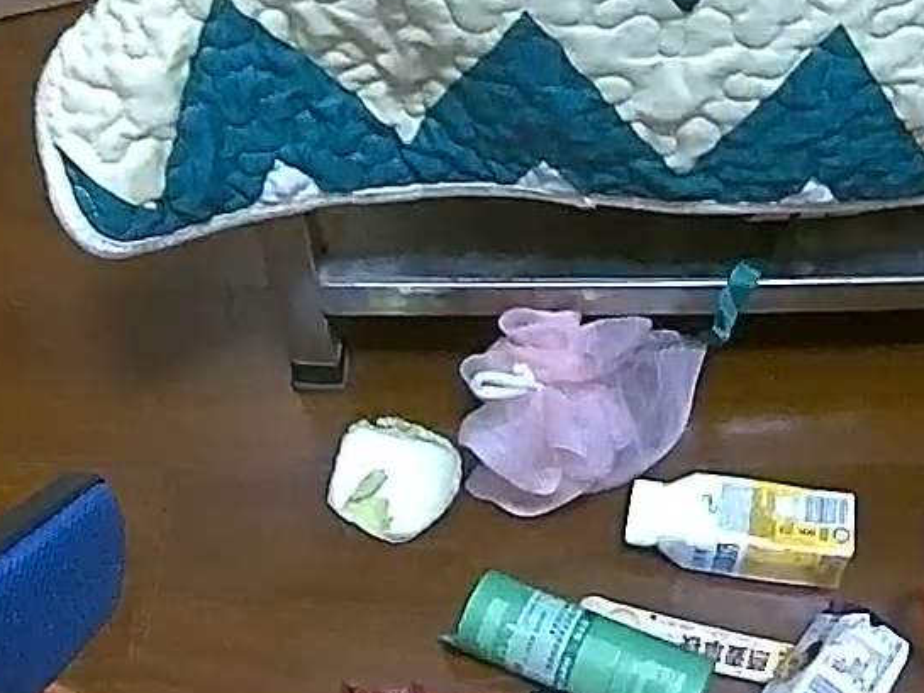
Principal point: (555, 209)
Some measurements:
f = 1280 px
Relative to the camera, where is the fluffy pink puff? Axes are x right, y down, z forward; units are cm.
(2.3, 13.7, 71.2)
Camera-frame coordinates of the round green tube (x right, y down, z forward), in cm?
(2.1, 24.9, 64.9)
